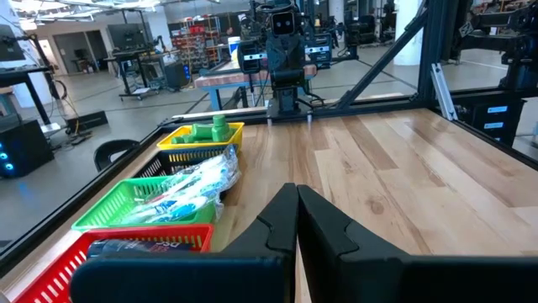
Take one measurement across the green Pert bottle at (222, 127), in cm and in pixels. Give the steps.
Physical span ≈ 5.2 cm
Opposite edges: (222, 114), (222, 141)
Apparent span = 141 - 114 = 27 px
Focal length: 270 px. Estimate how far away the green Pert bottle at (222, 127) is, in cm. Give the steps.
Depth = focal length * physical span / apparent span = 270 * 5.2 / 27 = 52.0 cm
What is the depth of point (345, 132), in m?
0.64
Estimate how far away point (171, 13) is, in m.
4.12
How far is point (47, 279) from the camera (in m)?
0.25
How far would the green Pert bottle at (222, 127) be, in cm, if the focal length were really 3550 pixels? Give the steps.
Depth = focal length * physical span / apparent span = 3550 * 5.2 / 27 = 683.7 cm
